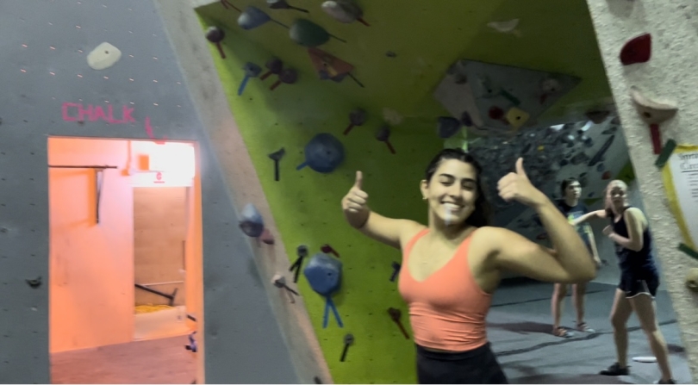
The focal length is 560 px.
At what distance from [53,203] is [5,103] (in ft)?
7.80

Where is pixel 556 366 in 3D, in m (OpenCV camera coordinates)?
(1.24, 1.04, 3.33)

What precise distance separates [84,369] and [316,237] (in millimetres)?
2121

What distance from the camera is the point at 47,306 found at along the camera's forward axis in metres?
2.21

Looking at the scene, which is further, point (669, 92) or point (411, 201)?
point (411, 201)

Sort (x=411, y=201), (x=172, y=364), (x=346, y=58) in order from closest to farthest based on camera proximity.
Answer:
(x=346, y=58) → (x=411, y=201) → (x=172, y=364)

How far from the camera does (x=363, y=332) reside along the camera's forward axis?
2598 mm

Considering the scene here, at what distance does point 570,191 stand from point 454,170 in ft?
8.53

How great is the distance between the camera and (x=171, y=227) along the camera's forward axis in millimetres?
5645

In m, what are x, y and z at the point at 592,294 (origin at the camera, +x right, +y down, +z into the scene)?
(2.57, 1.08, 5.88)

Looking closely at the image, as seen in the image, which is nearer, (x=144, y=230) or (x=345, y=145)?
(x=345, y=145)

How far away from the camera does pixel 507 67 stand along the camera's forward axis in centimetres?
218

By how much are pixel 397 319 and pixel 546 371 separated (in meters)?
1.18

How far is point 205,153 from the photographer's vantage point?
249 centimetres

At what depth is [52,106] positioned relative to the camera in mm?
2223

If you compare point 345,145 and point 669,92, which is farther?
point 345,145

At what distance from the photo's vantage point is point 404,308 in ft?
8.82

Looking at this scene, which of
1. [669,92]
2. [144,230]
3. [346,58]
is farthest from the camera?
[144,230]

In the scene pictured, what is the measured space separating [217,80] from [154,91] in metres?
0.27

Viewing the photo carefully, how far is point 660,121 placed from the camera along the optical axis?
1067 millimetres

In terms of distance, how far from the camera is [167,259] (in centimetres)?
562

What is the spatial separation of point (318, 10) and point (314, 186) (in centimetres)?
82

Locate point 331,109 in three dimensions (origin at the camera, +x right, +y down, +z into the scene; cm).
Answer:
(-8, -38, 254)
